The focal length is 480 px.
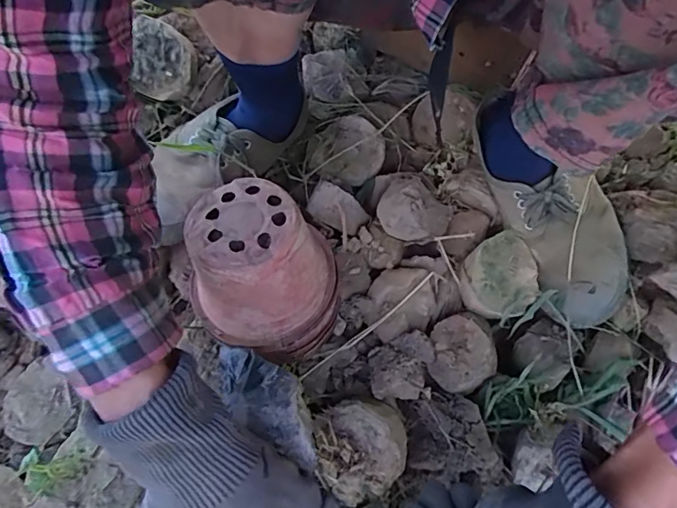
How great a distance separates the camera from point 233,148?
0.415 m

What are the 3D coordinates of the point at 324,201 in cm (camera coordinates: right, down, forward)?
(-1.2, -4.7, 42.4)

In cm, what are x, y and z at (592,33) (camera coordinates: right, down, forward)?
(10.3, -9.0, 19.3)

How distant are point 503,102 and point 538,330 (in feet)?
0.694

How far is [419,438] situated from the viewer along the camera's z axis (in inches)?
15.83

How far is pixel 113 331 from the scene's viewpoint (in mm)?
227

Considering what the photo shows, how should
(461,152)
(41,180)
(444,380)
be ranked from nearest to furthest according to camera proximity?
(41,180), (444,380), (461,152)

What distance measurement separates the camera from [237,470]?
234 millimetres

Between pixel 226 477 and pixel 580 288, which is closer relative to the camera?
pixel 226 477

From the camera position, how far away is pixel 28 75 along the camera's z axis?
0.658 ft

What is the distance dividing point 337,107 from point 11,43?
0.349 meters

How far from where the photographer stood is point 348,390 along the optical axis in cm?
39.7

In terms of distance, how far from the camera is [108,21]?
215mm

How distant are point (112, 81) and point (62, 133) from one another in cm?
3.3

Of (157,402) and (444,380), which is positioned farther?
(444,380)

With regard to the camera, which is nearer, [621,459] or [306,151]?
[621,459]

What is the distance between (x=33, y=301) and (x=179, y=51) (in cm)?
32.1

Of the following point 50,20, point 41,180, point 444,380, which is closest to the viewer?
point 50,20

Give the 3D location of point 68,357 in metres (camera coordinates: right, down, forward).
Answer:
(-0.127, 0.049, 0.225)

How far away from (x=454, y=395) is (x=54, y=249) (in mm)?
309

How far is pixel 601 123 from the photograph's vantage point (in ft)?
0.683

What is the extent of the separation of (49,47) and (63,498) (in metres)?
0.299

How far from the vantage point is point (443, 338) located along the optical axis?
0.405 m
